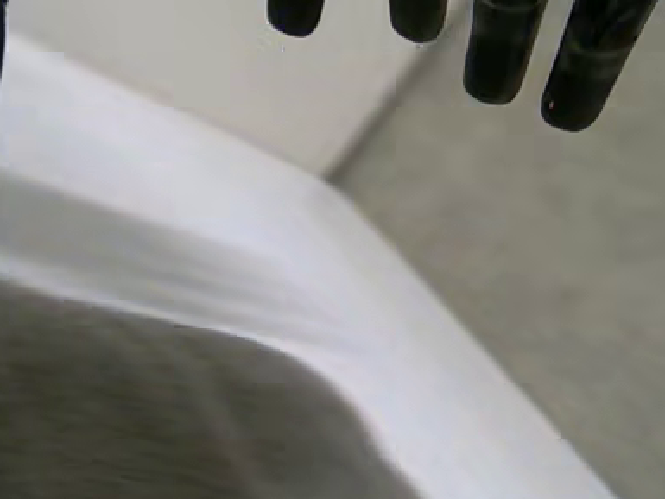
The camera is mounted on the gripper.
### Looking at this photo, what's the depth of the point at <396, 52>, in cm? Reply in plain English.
The depth of the point at <396, 52> is 82.4cm.

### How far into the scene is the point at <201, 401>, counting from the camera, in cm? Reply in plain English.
Looking through the camera, the point at <201, 401> is about 30.5cm away.

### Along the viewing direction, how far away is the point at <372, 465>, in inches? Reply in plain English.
The estimated depth of the point at <372, 465> from the camera is 14.4in.

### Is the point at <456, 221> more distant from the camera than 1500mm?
no

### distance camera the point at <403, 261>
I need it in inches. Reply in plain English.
Looking through the camera, the point at <403, 261> is about 31.1in away.

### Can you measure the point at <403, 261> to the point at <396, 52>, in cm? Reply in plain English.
Straight-line distance, the point at <403, 261> to the point at <396, 52>: 24.7cm.

